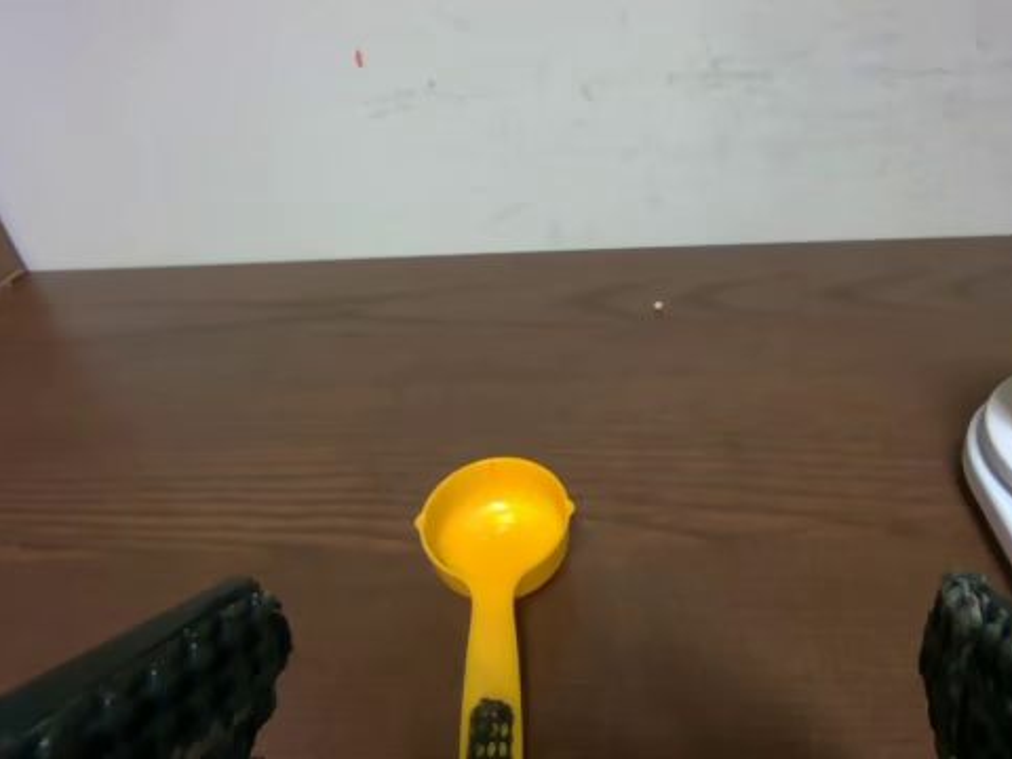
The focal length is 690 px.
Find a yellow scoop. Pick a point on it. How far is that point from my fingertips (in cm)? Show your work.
Where the fingertips would meet: at (604, 622), depth ≈ 9.5 cm
Yellow scoop: at (494, 515), depth ≈ 31.9 cm
Forward = object depth − fingertip depth = 31.9 − 9.5 = 22.4 cm
Right of the fingertips ≈ -5.3 cm
Down from the fingertips ≈ 2.9 cm
Straight-line distance = √(forward² + right² + down²) = √(22.4² + (-5.3)² + 2.9²) = 23.2 cm
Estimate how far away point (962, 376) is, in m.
0.42
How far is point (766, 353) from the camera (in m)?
0.45
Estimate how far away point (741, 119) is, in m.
0.56
